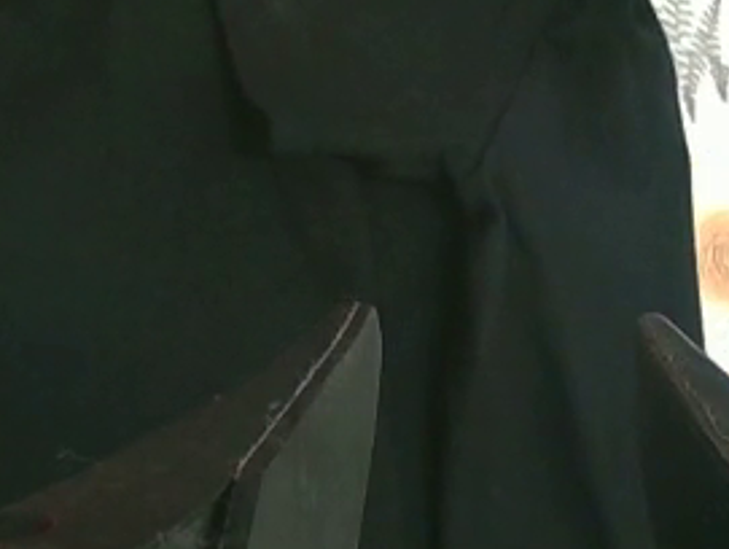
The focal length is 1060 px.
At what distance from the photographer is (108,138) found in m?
0.305

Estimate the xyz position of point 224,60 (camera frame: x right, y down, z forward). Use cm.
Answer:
(-4.0, -6.3, 31.5)

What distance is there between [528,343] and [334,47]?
112 mm

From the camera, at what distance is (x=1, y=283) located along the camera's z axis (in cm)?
29.4

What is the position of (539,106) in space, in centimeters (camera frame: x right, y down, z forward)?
(6.0, -5.7, 35.4)

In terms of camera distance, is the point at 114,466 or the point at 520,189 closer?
the point at 114,466

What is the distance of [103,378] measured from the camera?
0.987 ft

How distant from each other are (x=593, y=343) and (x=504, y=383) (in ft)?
0.123

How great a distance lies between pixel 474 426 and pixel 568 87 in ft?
0.394

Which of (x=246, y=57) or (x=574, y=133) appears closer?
(x=246, y=57)

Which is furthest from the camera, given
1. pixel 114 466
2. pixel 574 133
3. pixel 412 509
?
pixel 574 133

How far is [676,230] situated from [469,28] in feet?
0.342

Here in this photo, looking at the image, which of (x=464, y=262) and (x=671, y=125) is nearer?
(x=464, y=262)

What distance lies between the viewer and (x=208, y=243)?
1.024 feet

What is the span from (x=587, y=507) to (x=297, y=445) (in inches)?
10.69

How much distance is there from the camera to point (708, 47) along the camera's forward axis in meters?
0.396

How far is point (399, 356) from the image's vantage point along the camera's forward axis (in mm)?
329

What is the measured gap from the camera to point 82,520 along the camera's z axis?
0.080 m

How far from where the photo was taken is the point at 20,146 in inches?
11.70

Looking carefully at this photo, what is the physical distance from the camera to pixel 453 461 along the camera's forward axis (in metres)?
0.332

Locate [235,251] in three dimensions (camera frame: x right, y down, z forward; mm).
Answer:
(-37, -7, 315)

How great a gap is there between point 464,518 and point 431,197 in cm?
10.1

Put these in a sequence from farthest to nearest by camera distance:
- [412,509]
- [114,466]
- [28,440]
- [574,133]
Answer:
1. [574,133]
2. [412,509]
3. [28,440]
4. [114,466]
